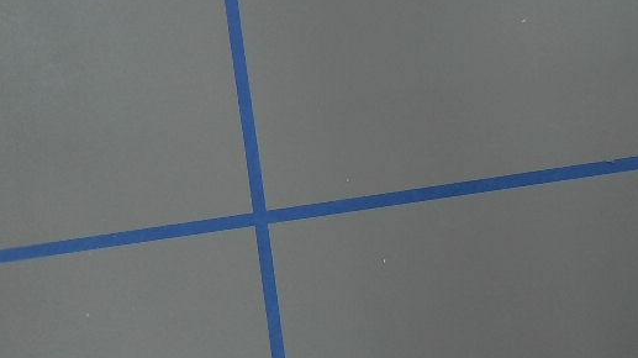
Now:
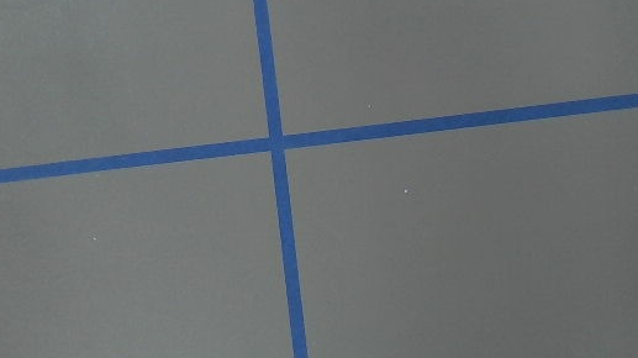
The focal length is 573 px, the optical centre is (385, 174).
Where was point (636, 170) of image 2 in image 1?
[604, 235]
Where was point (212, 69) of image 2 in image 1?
[198, 149]
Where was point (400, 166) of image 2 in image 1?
[378, 236]
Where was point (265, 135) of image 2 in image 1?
[249, 210]
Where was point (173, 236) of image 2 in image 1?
[163, 310]
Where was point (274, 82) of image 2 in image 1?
[256, 159]
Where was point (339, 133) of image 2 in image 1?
[320, 207]
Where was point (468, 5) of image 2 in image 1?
[438, 82]
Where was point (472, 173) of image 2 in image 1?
[447, 242]
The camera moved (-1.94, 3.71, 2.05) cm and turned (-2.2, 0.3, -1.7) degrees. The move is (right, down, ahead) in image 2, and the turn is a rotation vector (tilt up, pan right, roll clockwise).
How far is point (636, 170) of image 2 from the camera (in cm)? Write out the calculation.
Match in image 1: (604, 235)
Lens distortion: small
Without the rotation = (604, 235) rotated by (2.2, -0.3, 1.7) degrees = (598, 219)
Shift in y = 219 − 170 = 49 px
Pixels from centre = 219 − 174 = 45 px
Depth = (focal length × move down − pixels from centre × move ahead) / shift = (573 × 3.71 − 45 × 2.05) / 49 = (2125.83 − 92.25) / 49 = 2033.58 / 49 = 41.5 cm
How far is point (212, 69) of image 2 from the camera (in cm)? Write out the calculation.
Match in image 1: (198, 149)
Lens distortion: small
Without the rotation = (198, 149) rotated by (2.2, -0.3, 1.7) degrees = (195, 121)
Shift in y = 121 − 69 = 52 px
Pixels from centre = 121 − 174 = -53 px
Depth = (focal length × move down − pixels from centre × move ahead) / shift = (573 × 3.71 − (-53) × 2.05) / 52 = (2125.83 − (-108.65)) / 52 = 2234.48 / 52 = 43.0 cm
